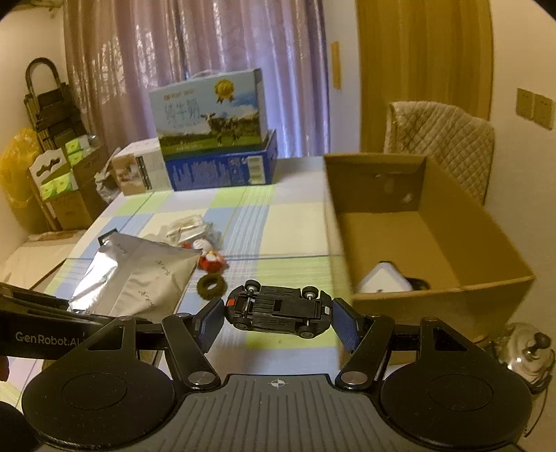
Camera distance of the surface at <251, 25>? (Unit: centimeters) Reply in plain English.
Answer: Seen from the camera, the surface at <251, 25> lies at a depth of 113.8 cm.
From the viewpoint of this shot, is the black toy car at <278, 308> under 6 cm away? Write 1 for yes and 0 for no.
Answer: 0
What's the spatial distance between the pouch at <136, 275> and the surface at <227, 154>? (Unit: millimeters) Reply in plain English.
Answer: Measured point to point, the pouch at <136, 275> and the surface at <227, 154> are 498 mm apart.
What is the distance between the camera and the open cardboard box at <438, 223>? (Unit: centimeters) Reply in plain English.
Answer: In this image, the depth of the open cardboard box at <438, 223> is roughly 40.9 cm.
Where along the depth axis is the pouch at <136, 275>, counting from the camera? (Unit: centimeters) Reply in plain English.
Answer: The pouch at <136, 275> is at a depth of 17.5 cm.
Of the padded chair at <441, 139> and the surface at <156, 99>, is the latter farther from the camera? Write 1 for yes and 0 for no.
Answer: 0
